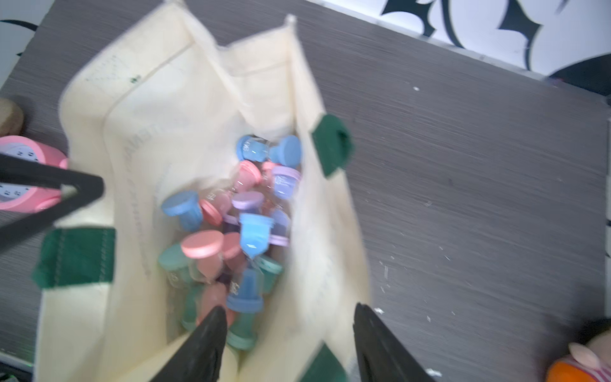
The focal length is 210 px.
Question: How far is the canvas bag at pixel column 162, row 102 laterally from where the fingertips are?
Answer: left 12.7cm

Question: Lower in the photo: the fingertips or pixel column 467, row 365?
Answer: pixel column 467, row 365

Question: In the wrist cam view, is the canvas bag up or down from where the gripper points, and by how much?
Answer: up 6.8cm

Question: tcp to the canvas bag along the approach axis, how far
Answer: 14.8cm

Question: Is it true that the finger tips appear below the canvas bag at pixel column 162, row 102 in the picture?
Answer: yes

